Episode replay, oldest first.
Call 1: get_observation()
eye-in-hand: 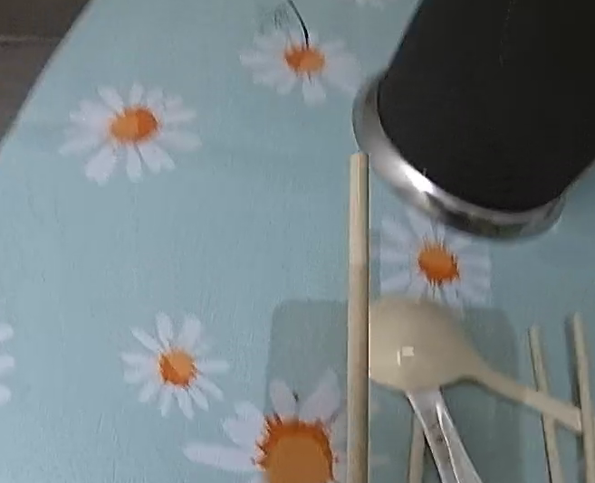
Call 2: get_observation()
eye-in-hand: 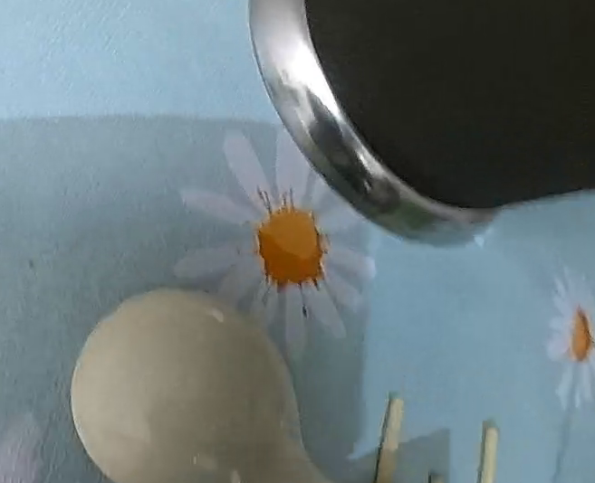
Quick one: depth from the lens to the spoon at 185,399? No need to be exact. Roughly 0.10 meters.
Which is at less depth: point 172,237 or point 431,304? Point 172,237 sits closer.
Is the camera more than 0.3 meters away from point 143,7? Nope
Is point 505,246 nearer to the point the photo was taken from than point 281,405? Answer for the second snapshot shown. Nope
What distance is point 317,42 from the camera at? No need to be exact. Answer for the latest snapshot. Maybe 0.13 meters.
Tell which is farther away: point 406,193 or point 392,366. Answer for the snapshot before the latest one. The more distant is point 406,193.
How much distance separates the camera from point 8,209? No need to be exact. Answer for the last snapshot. About 0.10 meters from the camera.
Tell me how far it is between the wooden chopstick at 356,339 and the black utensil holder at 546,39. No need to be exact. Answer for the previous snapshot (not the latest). My estimate is 0.12 meters.
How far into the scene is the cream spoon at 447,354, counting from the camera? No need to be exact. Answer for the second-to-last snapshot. Depth: 0.20 meters.
